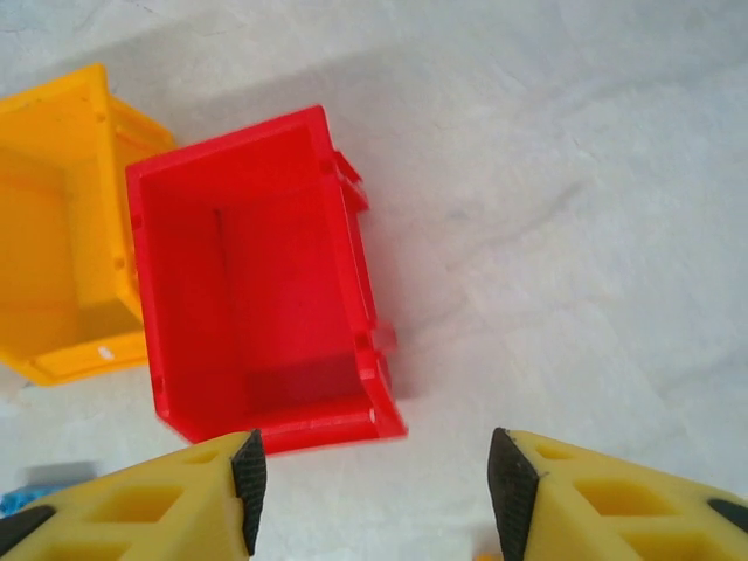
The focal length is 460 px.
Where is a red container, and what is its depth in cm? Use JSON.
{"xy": [265, 338], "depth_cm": 30.8}
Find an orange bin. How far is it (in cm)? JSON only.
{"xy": [71, 316], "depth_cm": 33.6}
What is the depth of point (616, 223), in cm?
26.9
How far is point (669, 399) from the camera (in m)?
0.26
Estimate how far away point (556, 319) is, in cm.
27.2
